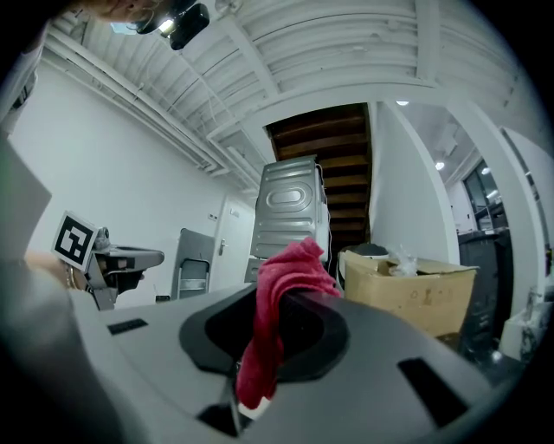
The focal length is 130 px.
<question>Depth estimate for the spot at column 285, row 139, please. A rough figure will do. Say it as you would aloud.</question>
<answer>One hundred fifty-seven centimetres</answer>
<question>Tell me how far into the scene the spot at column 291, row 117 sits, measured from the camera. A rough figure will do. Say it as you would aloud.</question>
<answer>One hundred forty-five centimetres</answer>
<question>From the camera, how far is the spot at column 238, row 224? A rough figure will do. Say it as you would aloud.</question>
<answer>Two hundred ninety-two centimetres</answer>
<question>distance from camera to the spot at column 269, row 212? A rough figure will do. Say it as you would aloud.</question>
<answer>Ninety-seven centimetres</answer>
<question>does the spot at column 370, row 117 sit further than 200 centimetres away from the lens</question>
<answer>No</answer>
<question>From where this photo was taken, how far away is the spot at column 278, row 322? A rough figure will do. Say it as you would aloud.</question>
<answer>Nine centimetres</answer>
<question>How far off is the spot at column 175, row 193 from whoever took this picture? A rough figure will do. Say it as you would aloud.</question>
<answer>One hundred sixty-nine centimetres</answer>
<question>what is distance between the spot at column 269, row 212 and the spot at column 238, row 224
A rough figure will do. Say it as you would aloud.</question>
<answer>Two hundred seven centimetres</answer>
